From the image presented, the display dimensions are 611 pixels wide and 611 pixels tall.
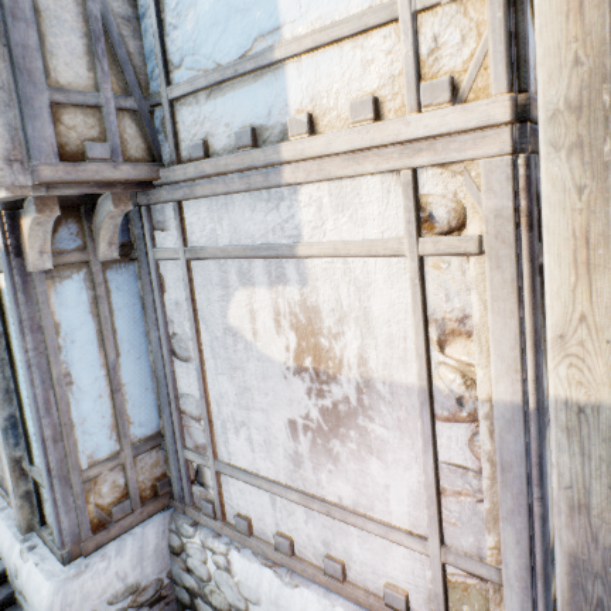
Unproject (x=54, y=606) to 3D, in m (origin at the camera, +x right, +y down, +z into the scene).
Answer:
(-1.89, 2.25, 3.77)

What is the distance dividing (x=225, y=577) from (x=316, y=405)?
1856 millimetres

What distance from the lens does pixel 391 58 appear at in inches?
87.5

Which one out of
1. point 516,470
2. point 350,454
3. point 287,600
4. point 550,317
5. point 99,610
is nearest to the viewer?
point 550,317

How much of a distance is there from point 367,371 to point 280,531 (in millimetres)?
1691

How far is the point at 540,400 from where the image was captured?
7.38 feet

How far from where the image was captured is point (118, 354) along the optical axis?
4.11 metres

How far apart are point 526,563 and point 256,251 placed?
235cm

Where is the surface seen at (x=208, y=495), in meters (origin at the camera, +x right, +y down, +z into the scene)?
(-0.84, 1.65, 4.21)

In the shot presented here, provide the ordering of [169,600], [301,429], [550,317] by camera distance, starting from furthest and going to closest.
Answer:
[169,600], [301,429], [550,317]

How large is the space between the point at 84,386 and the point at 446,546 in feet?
9.84

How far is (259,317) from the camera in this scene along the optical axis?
129 inches

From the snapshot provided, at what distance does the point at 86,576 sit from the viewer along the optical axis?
12.9 ft

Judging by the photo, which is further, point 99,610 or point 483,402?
point 99,610

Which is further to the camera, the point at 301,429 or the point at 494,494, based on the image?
the point at 301,429

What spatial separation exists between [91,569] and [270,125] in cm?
378

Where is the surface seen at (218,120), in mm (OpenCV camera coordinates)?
(-604, -1301, 3084)

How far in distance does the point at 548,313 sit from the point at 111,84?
3.23m

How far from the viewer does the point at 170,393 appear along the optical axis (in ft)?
13.7

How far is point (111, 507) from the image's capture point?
4201 millimetres

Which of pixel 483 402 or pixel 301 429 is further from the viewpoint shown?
pixel 301 429

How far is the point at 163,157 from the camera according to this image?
355 cm

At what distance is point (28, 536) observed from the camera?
4.41 metres
